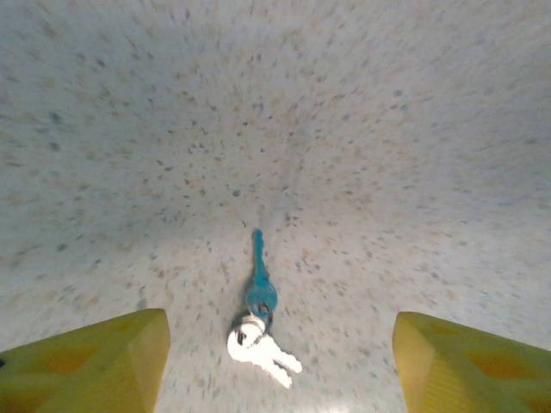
Within 1.1in, is the end effector aimed at the key near column 251, row 344? Return JSON. -> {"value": false}
how far ahead of the gripper tips is the key near column 251, row 344 along its axis
[inches] Return JSON. -> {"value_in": 1.5}
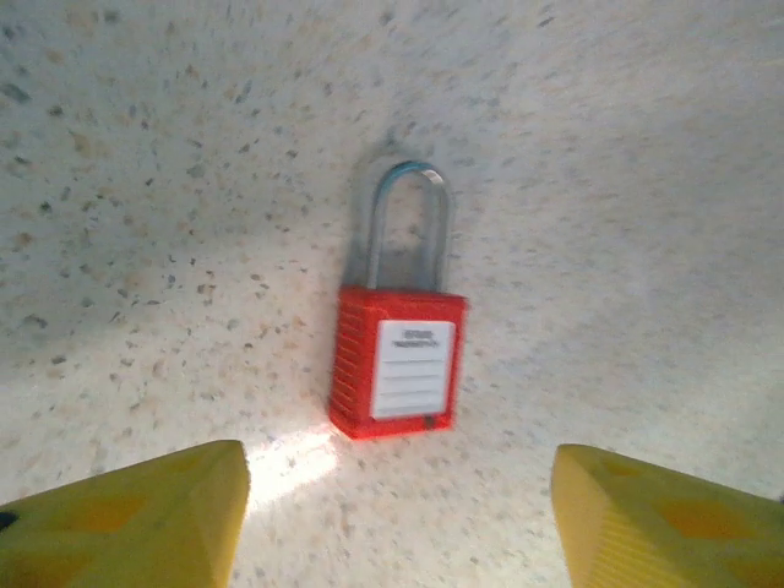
how far ahead of the gripper tips is the red padlock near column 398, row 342 along its axis
[inches] Return JSON. -> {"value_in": 2.1}
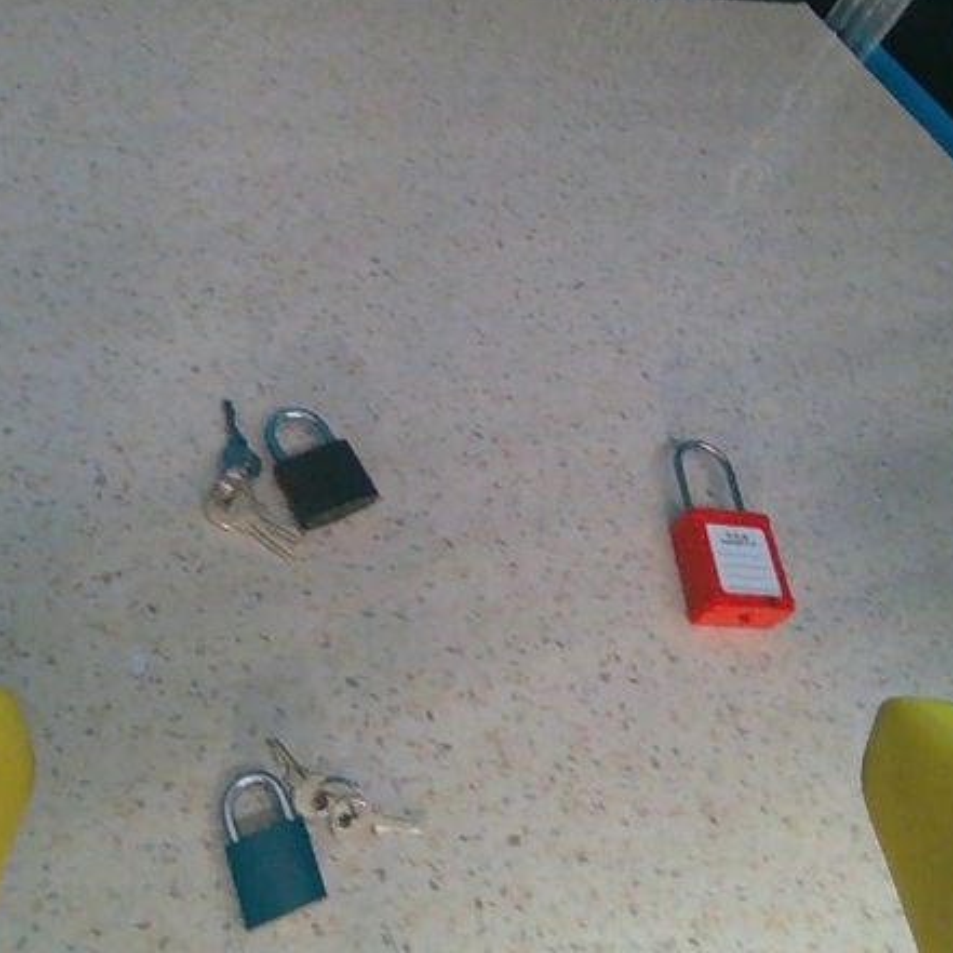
how far ahead of the gripper tips is the key near column 232, row 508 along its axis
[inches] Return JSON. -> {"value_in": 7.8}
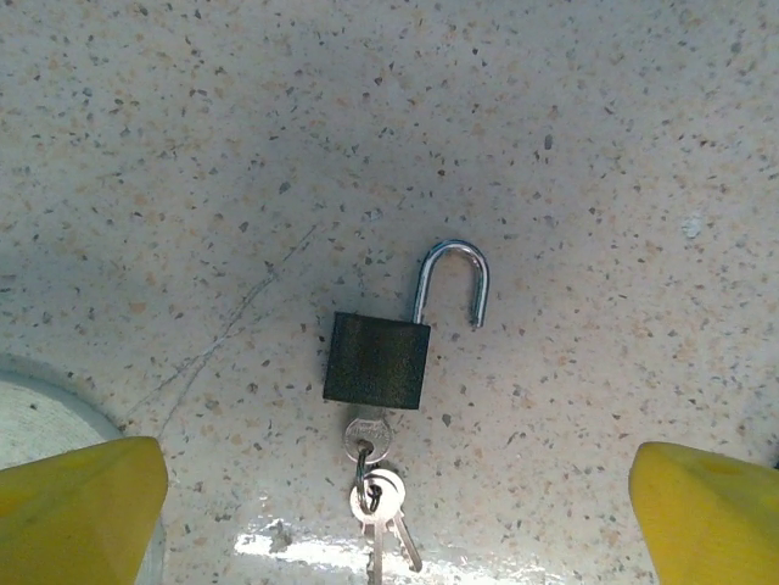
how far ahead of the gripper tips is the dark padlock along its axis
[inches] Return JSON. -> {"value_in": 2.2}
